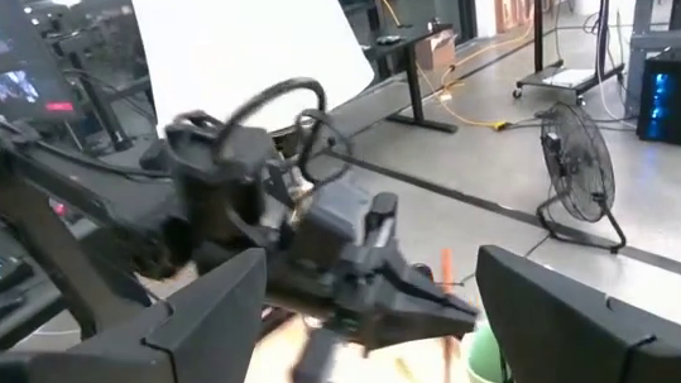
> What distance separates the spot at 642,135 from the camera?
8.1 feet
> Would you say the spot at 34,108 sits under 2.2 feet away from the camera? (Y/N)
N
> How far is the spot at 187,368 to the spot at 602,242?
6.9 feet
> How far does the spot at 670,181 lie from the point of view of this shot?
6.7 feet
